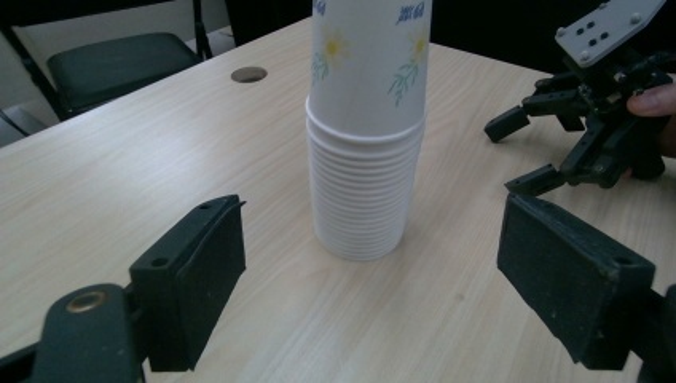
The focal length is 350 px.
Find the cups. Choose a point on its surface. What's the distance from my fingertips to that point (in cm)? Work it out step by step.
Where the fingertips would meet: pixel (367, 214), depth: about 11.4 cm
Cups: pixel (367, 126), depth: about 18.2 cm
Ahead = object depth - fingertip depth = 18.2 - 11.4 = 6.8 cm
Right of the fingertips: about 0.6 cm
Down from the fingertips: about -4.1 cm
Straight-line distance = sqrt(ahead^2 + right^2 + down^2) = sqrt(6.8^2 + 0.6^2 + (-4.1)^2) = 8.0 cm
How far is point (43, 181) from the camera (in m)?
0.32
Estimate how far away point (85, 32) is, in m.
1.28
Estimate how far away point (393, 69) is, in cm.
16.4
